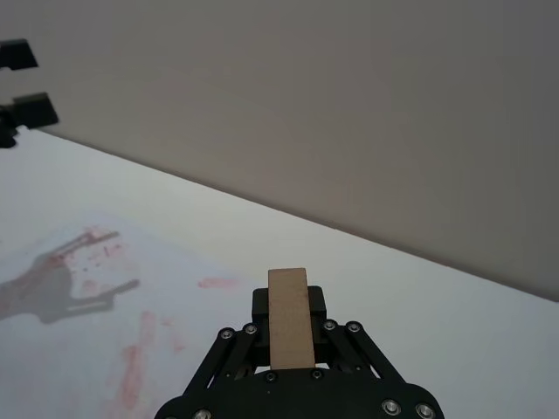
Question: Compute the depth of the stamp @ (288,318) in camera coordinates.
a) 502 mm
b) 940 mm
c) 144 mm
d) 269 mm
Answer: c)

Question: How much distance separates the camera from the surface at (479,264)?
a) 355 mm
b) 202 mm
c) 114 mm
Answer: a)

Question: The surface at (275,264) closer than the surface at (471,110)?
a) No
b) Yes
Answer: a)

